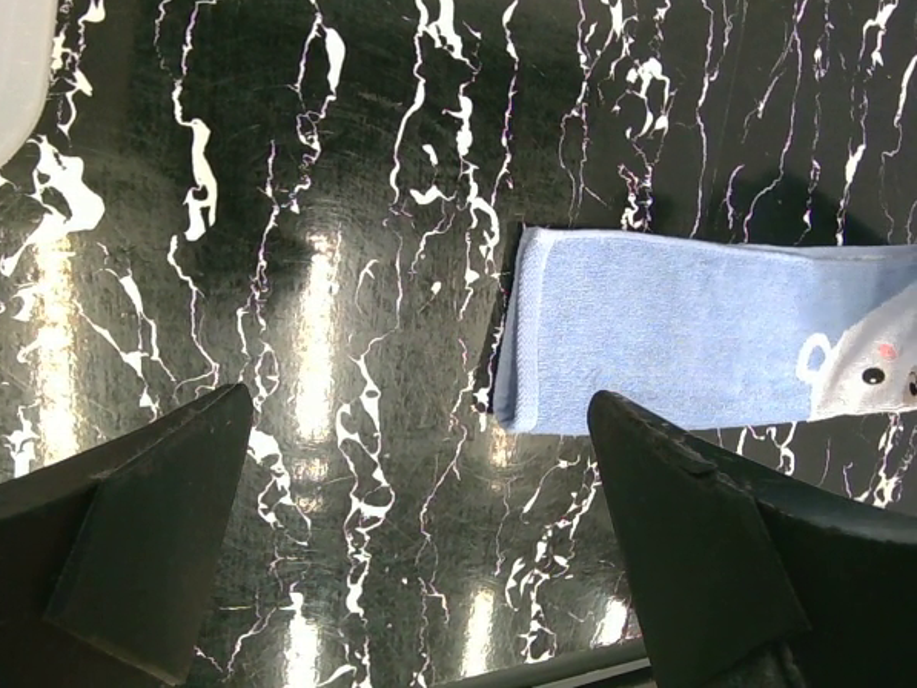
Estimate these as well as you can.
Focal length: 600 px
Q1. Which way must you shift to be aligned with the light blue terry towel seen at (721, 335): left or right?
A1. right

Q2. Is the white cartoon animal on the gripper's right or left side?
A2. right

Q3. Tell me how far into the scene the light blue terry towel sits, measured from the camera.
A3. 0.384 metres

Q4. How far away along the pointing direction is the white cartoon animal from the gripper fingertips?
A4. 0.173 metres

